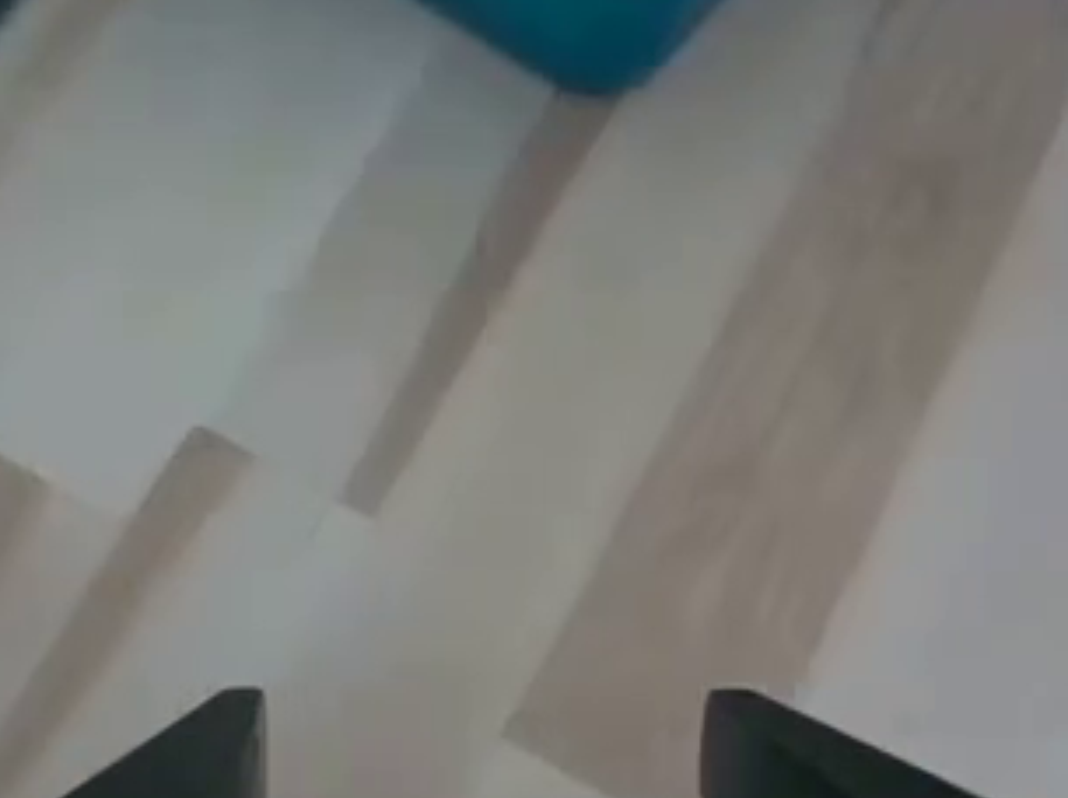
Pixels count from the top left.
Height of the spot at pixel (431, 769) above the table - 0 mm.
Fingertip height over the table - 112 mm.
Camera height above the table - 223 mm.
